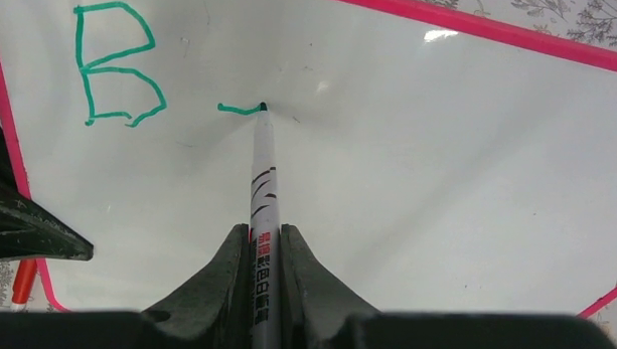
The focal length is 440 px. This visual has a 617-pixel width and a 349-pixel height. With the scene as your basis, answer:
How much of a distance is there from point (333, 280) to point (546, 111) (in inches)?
5.47

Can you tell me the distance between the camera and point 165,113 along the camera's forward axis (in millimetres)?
190

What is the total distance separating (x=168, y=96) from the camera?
18.5 cm

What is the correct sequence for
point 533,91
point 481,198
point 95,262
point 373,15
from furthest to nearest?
point 95,262, point 481,198, point 533,91, point 373,15

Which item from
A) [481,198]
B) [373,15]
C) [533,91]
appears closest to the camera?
[373,15]

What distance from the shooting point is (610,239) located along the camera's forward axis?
242mm

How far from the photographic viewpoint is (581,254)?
0.822ft

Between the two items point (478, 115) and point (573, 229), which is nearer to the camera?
point (478, 115)

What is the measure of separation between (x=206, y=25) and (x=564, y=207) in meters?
0.190

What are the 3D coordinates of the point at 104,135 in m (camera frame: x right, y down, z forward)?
(-0.097, -0.019, 0.199)

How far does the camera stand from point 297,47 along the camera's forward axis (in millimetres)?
170

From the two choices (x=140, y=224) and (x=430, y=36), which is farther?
(x=140, y=224)

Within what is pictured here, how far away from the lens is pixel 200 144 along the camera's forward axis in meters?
0.201

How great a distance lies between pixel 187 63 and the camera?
6.87 inches

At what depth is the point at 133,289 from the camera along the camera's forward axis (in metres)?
0.283

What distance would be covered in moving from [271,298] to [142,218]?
15.6 centimetres

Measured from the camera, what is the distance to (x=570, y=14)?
16.87 inches

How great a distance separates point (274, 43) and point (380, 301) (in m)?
0.186

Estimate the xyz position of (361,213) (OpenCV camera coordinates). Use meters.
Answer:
(0.027, 0.020, 0.229)

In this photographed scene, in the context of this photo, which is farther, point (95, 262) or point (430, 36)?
point (95, 262)

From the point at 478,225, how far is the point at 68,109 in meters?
0.210

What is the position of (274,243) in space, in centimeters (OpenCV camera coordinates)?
(-1.0, 2.0, 12.3)

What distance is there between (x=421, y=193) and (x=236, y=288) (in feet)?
0.483
